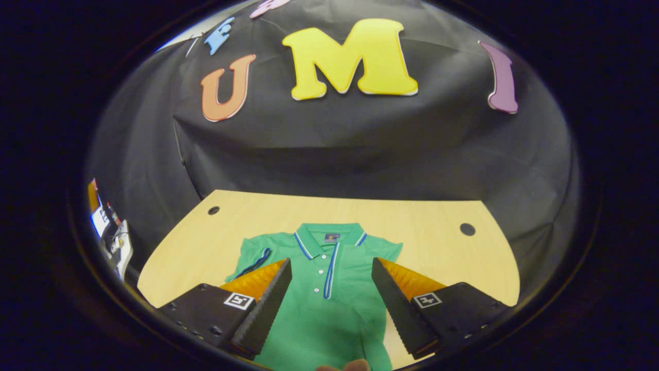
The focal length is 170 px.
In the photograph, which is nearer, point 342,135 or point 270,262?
point 270,262

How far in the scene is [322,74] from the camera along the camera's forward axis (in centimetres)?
33.4

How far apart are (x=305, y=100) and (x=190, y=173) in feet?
2.556

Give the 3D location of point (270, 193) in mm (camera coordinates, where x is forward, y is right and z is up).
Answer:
(668, -258, -18)

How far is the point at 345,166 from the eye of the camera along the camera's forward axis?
49.4 cm

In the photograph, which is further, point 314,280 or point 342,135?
point 342,135

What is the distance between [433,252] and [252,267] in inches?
16.10

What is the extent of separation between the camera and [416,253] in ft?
1.021

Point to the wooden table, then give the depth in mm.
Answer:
(437, 221), 381 mm

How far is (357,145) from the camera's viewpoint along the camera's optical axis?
43.8 centimetres

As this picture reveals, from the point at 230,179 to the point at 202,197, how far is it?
1.085ft

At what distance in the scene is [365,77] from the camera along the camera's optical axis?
30.7 centimetres

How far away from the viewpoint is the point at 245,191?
2.310ft

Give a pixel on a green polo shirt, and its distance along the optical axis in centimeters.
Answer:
[329,304], 23.0 centimeters

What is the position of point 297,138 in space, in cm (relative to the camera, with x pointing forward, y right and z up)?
(47.4, -10.0, 17.7)

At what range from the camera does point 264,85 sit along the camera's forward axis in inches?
15.33

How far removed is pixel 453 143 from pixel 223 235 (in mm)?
717

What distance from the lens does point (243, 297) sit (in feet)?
0.213

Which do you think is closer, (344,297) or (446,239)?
(344,297)
